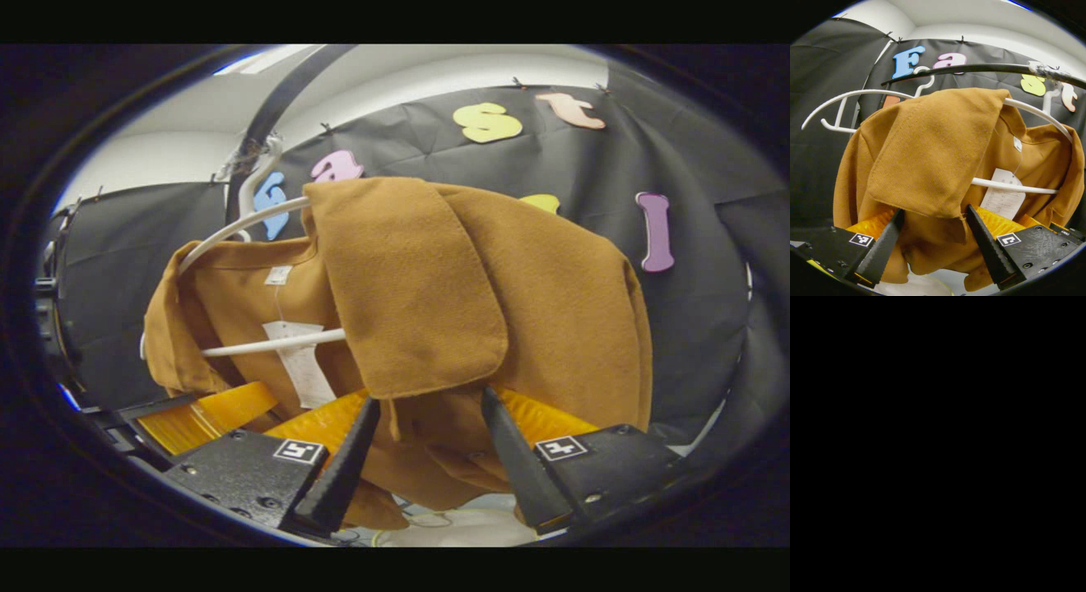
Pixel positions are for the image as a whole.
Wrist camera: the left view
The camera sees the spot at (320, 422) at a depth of 10 centimetres.
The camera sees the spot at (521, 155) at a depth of 45 centimetres.
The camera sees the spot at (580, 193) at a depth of 42 centimetres.
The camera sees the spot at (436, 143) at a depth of 53 centimetres.
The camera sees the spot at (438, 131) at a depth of 51 centimetres.
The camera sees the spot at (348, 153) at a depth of 61 centimetres.
